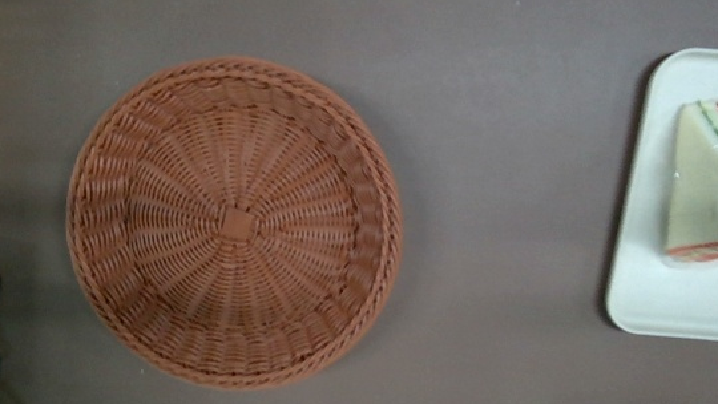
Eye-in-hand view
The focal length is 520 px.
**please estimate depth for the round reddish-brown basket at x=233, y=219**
It's about 48.9 cm away.

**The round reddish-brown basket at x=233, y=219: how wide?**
Around 29.1 cm, I'd say.

